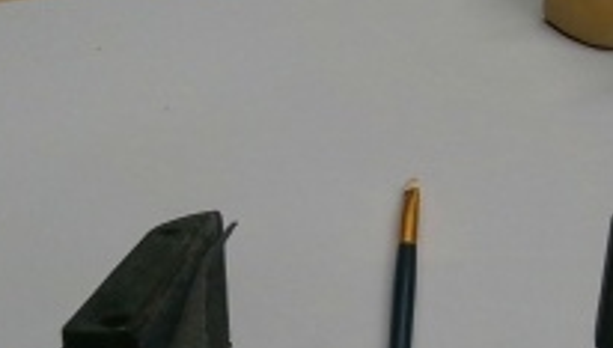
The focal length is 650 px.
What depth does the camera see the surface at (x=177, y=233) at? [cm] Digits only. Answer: 9.5
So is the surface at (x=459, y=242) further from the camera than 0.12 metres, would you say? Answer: yes
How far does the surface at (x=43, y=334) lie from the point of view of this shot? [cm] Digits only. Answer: 20.5
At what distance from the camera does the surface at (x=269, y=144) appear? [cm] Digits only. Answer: 29.7
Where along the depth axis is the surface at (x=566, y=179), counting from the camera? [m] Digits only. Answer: 0.292
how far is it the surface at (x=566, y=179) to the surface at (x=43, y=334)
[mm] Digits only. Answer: 226
